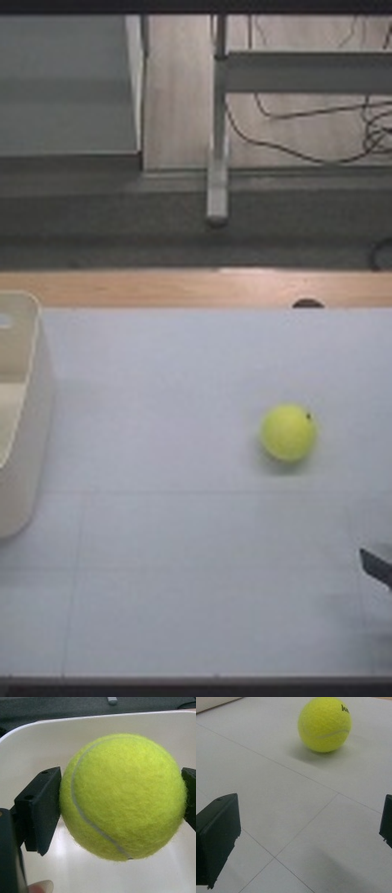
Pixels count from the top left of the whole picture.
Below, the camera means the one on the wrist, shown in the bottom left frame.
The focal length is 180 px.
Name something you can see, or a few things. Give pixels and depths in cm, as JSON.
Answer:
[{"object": "tennis ball", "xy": [122, 796], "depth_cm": 8.1}]

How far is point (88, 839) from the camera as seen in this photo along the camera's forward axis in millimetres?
90

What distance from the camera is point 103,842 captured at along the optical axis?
8.7cm

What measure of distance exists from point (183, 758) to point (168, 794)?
0.11m

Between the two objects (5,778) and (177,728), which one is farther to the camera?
(177,728)

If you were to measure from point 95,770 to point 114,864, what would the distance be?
0.531 ft

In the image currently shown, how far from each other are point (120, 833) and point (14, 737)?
9.6 centimetres

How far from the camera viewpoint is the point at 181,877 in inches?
8.01

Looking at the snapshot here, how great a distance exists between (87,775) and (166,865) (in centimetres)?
18.2

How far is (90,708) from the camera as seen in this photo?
1.36m

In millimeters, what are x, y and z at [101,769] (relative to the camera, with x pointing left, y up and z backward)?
(-2, 12, -85)

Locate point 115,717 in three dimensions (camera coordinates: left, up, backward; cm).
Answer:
(-1.4, 5.9, -13.4)

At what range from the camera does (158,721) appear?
142mm

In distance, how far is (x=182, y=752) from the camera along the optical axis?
6.55 inches

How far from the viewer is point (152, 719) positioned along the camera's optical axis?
13.9 cm

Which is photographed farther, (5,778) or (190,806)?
(5,778)

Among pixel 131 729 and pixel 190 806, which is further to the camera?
pixel 131 729

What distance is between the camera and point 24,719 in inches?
50.73
